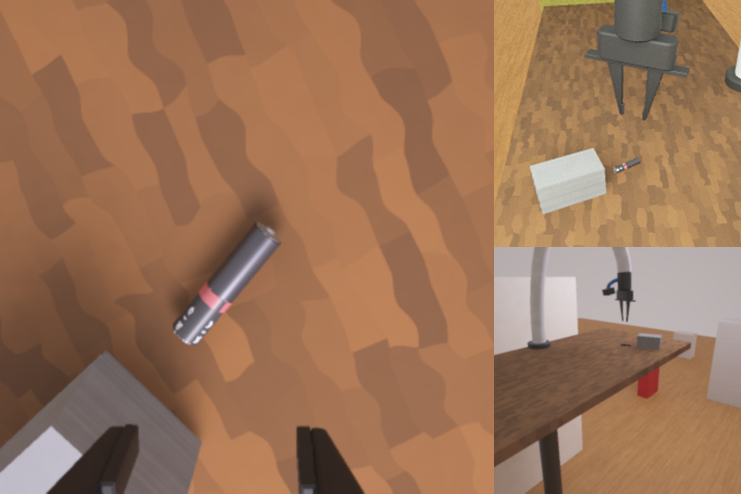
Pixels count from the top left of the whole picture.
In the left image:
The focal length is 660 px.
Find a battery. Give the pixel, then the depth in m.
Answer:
(227, 283), 0.203 m

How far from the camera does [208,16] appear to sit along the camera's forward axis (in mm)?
193

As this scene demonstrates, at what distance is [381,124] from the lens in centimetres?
19.7

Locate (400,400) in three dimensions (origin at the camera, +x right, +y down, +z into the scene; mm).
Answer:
(51, 51, 219)

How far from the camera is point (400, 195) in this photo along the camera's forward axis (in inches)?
7.94

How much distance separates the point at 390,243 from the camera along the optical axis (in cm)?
20.6

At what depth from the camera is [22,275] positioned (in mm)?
219

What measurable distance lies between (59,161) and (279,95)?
0.07 meters

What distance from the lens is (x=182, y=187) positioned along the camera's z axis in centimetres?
20.7

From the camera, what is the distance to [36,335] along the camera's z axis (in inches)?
8.82

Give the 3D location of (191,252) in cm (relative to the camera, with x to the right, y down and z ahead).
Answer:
(-1.8, 0.2, 21.2)

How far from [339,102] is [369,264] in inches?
2.03

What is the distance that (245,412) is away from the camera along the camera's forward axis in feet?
0.74
